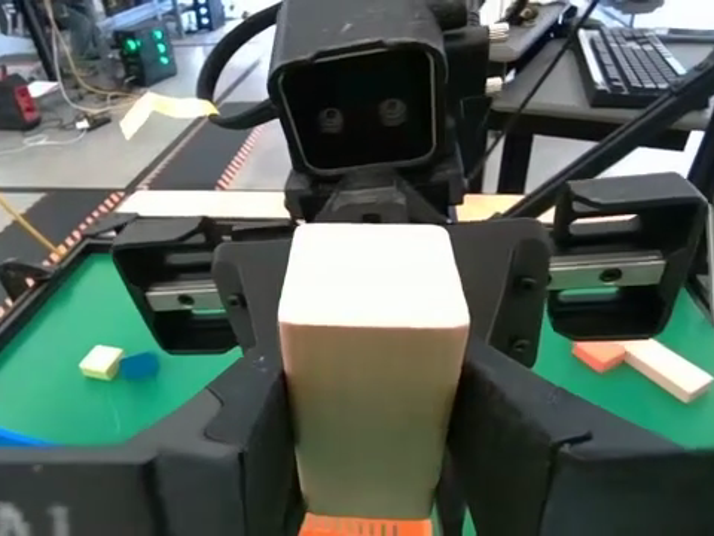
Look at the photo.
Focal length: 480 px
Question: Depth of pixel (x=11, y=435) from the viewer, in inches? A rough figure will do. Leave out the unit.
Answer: 13

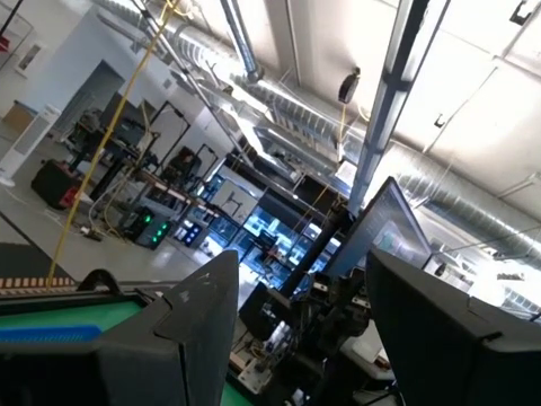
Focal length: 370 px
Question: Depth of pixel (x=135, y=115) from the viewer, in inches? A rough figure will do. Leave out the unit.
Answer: 201

